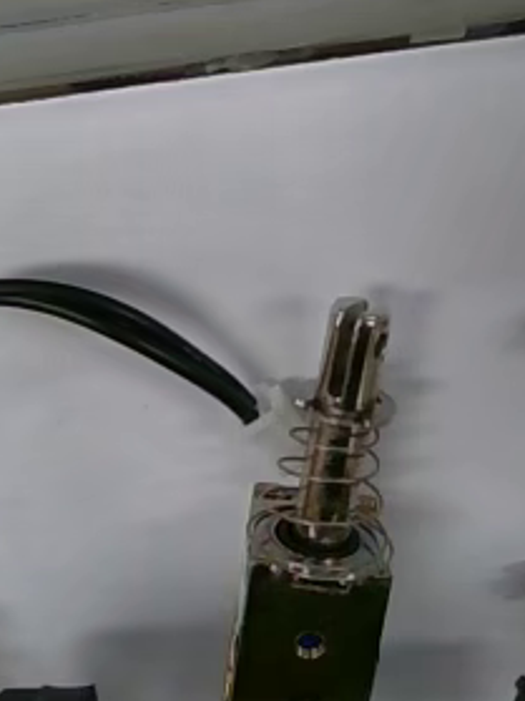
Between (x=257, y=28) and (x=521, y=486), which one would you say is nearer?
(x=257, y=28)

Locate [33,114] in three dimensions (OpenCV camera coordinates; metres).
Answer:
(-0.021, -0.022, 0.092)

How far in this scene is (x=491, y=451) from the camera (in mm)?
105

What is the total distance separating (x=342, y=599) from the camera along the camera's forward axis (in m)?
0.093

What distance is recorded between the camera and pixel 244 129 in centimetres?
9.3

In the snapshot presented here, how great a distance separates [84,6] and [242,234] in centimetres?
3.0

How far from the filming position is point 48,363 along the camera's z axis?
0.332 ft

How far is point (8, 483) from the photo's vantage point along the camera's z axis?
0.348ft

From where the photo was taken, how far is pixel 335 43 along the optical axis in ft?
0.294

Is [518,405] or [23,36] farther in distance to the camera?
[518,405]

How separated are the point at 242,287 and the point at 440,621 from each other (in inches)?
1.75

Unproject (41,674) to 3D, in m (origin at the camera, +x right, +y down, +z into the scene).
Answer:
(-0.024, 0.036, 0.115)

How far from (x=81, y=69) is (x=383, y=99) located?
28mm

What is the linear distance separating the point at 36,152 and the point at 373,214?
1.29 inches

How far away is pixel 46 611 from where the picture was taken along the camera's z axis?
11.2cm

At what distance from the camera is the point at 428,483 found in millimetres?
106

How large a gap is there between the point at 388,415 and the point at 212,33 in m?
0.043

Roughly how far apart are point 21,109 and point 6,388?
2.8 centimetres

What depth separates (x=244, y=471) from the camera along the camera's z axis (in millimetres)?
105

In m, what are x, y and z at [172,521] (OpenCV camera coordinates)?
(-0.009, 0.018, 0.108)
